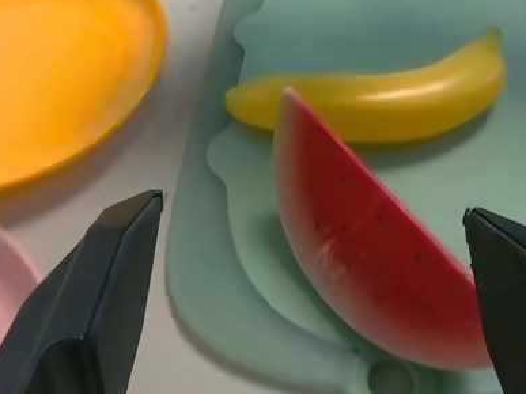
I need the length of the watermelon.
roughly 9.5 cm
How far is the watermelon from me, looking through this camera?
roughly 17.0 cm
